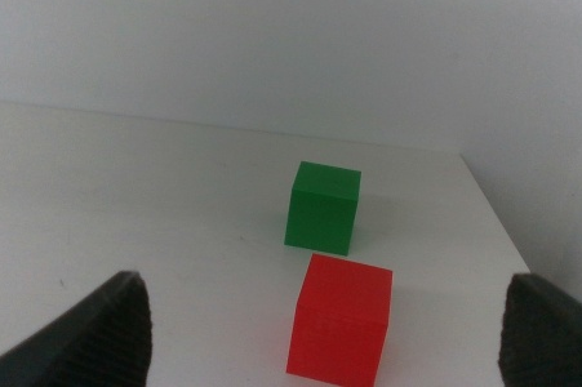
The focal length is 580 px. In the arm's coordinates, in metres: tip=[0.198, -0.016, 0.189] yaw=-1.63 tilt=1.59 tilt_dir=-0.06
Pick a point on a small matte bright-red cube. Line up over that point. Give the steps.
Small matte bright-red cube: at (338, 321)
Going straight down, the gripper lands: below the picture
Offset right in the picture ≈ 0.025 m
Offset up in the picture ≈ 0.163 m
Picture right, in the arm's axes = (cos(yaw), sin(yaw)) = (cos(-1.63), sin(-1.63)) = (-0.059, -0.998)
Picture up, in the arm's axes = (-sin(yaw), cos(yaw)) = (0.998, -0.059)
Move = offset right * picture right + offset up * picture up = 0.025 * (-0.059, -0.998) + 0.163 * (0.998, -0.059) = (0.161, -0.035) m
Goal = tip + move = (0.198, -0.016) + (0.161, -0.035) = (0.359, -0.051) m
Length of the move = sqrt(0.161^2 + (-0.035)^2) = 0.165 m
Already lined up (within 0.02 m)? 0.165 >= 0.02, so no
